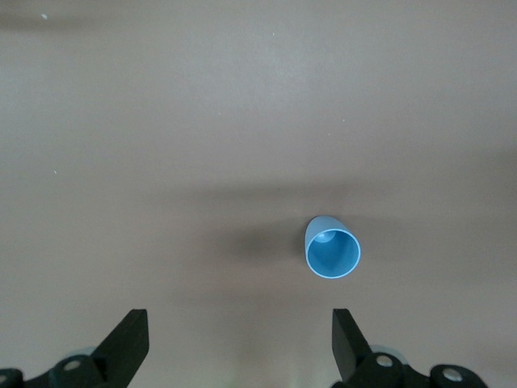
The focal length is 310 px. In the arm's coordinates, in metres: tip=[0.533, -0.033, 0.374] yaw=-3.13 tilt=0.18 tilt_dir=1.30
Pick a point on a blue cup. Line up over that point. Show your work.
Blue cup: pixel (333, 250)
Going straight down, the gripper lands at: (265, 175)
Gap right in the image ≈ 0.112 m
Gap up in the image ≈ -0.122 m
Image right, in the arm's axes = (cos(yaw), sin(yaw)) = (cos(-3.13), sin(-3.13)) = (-1.000, -0.012)
Image up, in the arm's axes = (-sin(yaw), cos(yaw)) = (0.012, -1.000)
Move = gap right × image right + gap up × image up = 0.112 × (-1.000, -0.012) + (-0.122) × (0.012, -1.000) = (-0.113, 0.121) m
Target = tip + move = (0.533, -0.033) + (-0.113, 0.121) = (0.420, 0.088) m
Distance to move = √((-0.113)² + 0.121²) = 0.166 m
Already lined up (within 0.02 m)? 0.166 ≥ 0.02, so no
